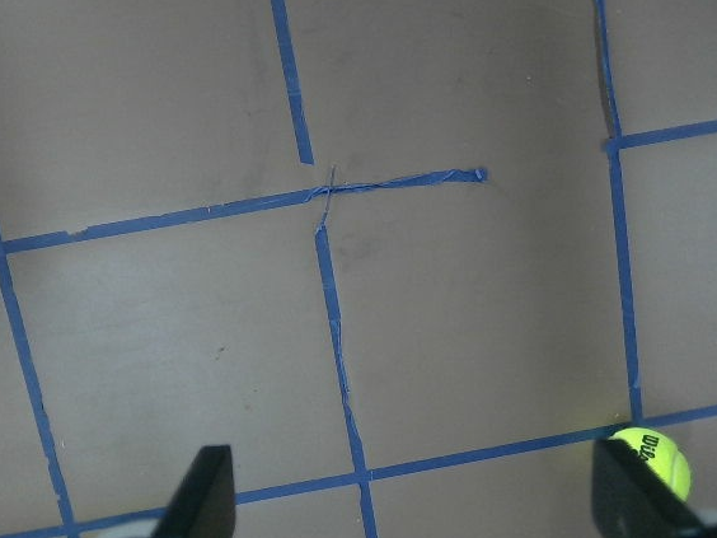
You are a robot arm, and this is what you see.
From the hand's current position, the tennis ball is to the right.
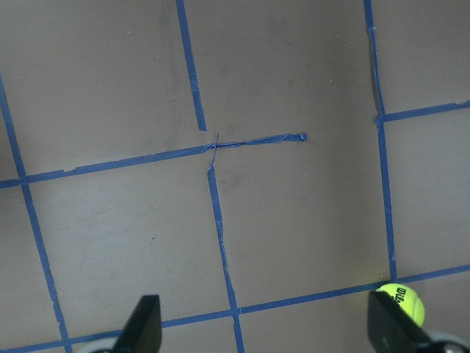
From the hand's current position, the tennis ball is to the right.
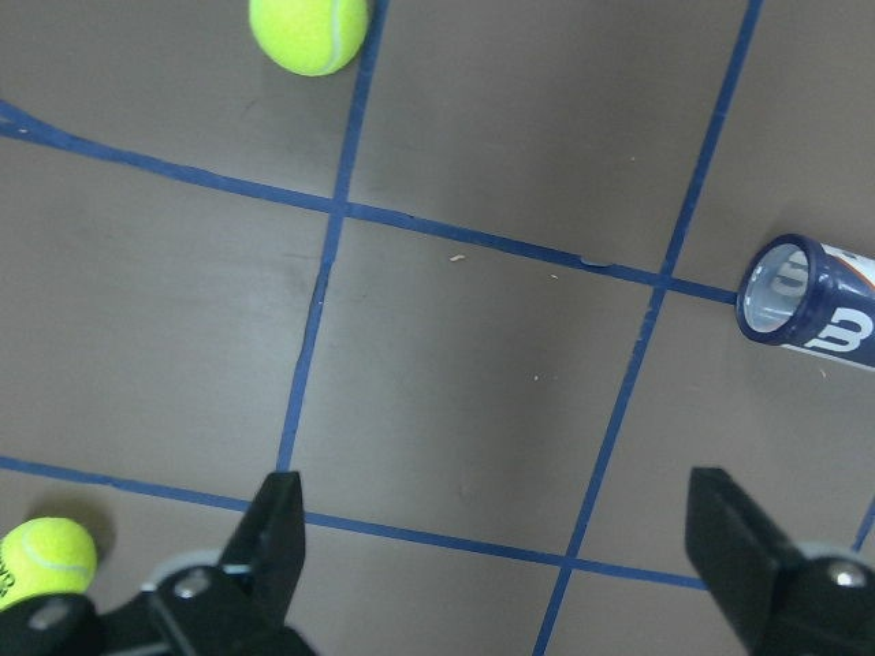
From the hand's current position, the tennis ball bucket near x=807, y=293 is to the right.
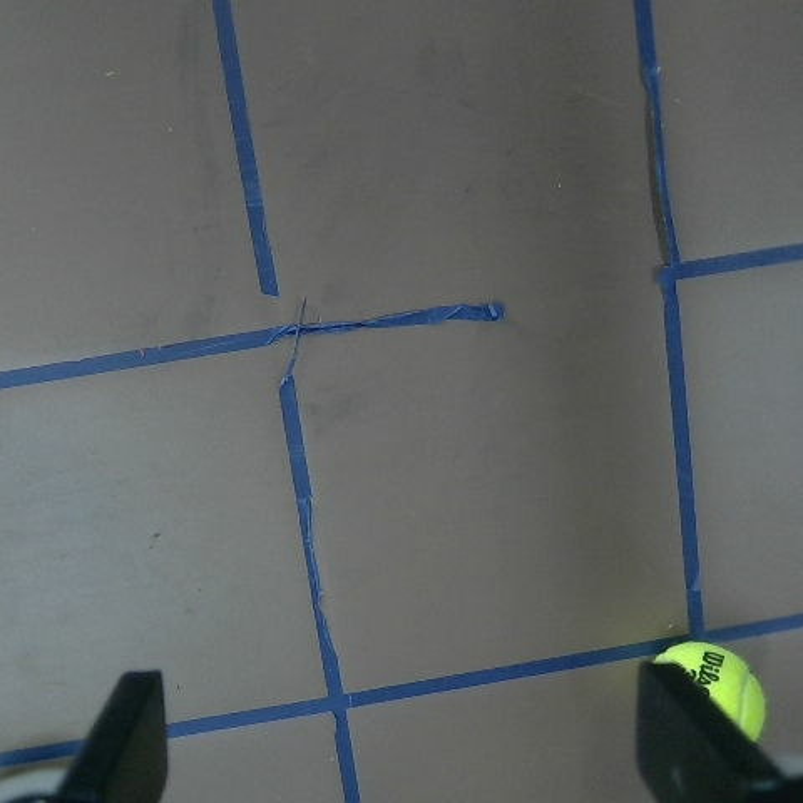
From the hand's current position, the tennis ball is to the right.
